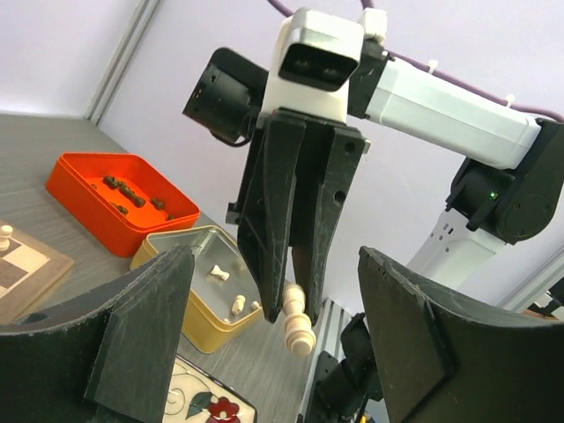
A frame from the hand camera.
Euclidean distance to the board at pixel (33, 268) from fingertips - 34.9 centimetres
